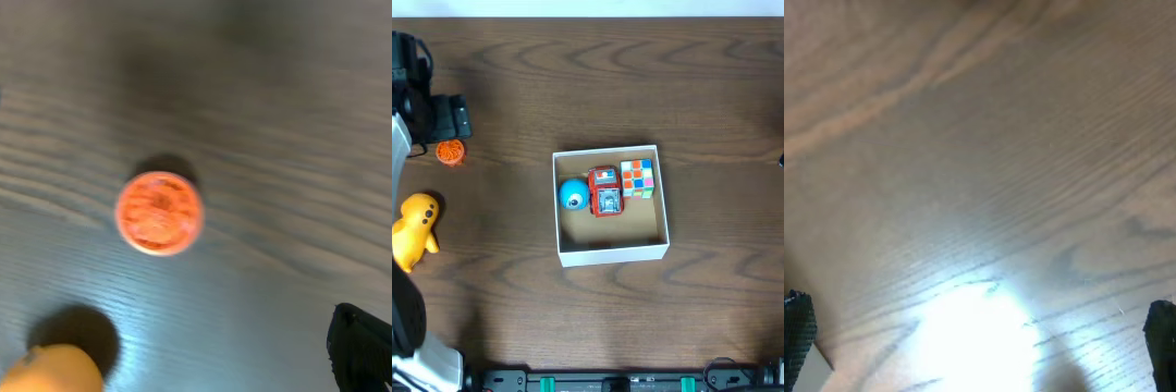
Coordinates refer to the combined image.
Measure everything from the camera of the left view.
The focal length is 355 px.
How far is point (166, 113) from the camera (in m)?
0.241
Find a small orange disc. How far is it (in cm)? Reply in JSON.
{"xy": [159, 212], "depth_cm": 21.8}
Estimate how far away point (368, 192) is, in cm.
23.8
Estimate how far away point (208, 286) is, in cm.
24.4
